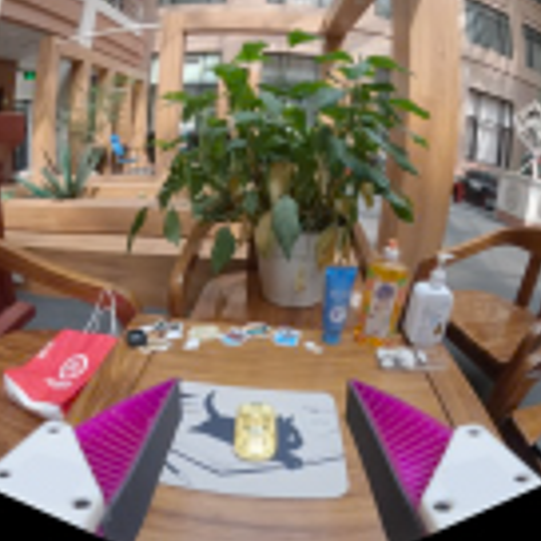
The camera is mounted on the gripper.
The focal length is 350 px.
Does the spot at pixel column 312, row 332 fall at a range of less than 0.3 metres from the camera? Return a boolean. false
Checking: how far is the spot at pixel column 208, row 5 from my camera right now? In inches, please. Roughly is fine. Approximately 221 inches.
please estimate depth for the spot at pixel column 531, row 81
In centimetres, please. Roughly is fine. Close to 578 centimetres.
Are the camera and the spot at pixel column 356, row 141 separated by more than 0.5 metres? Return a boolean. true
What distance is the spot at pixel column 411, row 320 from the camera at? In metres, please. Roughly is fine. Somewhere near 0.68 metres.
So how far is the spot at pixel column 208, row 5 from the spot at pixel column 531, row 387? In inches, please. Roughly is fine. Just about 311 inches.
